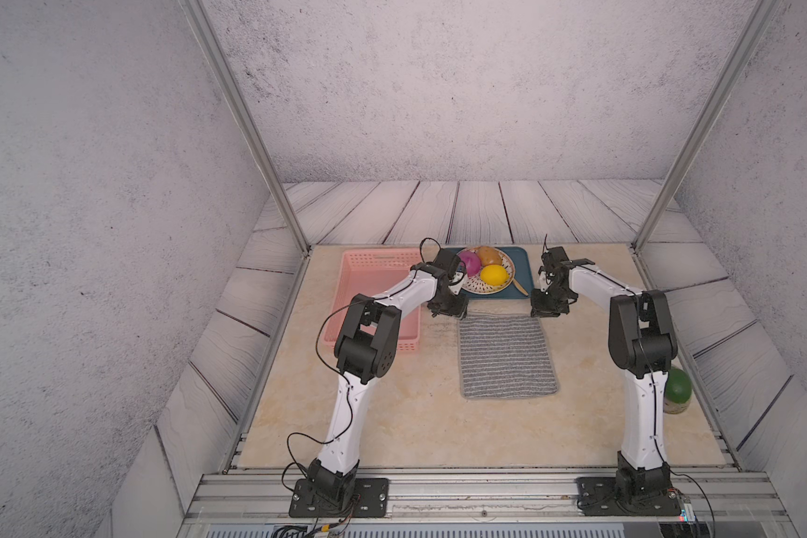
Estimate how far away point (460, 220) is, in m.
1.187
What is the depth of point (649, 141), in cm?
98.5
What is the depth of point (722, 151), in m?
0.888
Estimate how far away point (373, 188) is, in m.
1.105
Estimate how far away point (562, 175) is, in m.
1.067
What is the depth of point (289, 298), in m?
1.156
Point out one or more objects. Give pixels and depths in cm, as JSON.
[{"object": "grey striped dishcloth", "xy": [502, 356], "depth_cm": 95.8}, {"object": "teal rectangular tray", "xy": [522, 257], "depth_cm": 118.5}, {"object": "wooden spoon", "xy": [516, 283], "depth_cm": 112.5}, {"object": "yellow lemon", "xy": [492, 274], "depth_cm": 110.0}, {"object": "speckled white plate", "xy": [475, 284], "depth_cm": 111.3}, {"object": "pink perforated plastic basket", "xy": [372, 271], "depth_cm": 115.3}]
